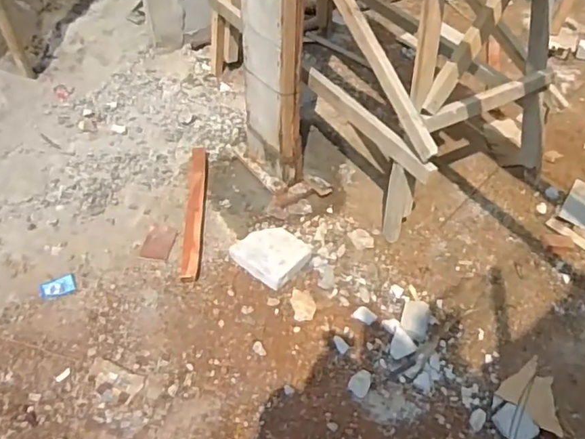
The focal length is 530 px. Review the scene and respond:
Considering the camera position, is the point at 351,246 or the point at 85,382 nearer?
the point at 85,382

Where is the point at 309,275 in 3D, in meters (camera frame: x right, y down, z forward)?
(0.070, 0.202, 1.935)

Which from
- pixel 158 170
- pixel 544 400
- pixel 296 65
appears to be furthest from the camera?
pixel 158 170

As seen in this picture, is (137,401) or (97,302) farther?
(97,302)

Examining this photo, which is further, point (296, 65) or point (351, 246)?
point (351, 246)

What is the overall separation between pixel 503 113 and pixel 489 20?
98.0 cm

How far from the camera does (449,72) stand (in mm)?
1587

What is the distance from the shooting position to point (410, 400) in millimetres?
1618

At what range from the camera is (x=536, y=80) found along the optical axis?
1.841 meters

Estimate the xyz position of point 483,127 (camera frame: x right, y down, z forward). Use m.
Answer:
(0.912, -0.439, 2.432)

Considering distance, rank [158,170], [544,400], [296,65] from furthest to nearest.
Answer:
[158,170]
[296,65]
[544,400]

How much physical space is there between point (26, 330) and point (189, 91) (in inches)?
55.86

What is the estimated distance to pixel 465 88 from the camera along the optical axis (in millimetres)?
2670

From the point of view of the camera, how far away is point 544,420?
5.042ft

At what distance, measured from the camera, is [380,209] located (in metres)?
2.136

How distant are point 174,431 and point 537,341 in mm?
1184

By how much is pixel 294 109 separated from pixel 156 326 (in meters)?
0.909

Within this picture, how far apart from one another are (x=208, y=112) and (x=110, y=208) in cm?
73.0

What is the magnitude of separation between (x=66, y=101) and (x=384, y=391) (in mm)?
2032

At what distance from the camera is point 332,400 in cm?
161.8

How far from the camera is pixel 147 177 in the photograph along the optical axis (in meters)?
2.310

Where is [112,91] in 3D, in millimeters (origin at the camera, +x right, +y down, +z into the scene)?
(-897, -649, 2723)

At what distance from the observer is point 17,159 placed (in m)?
2.394
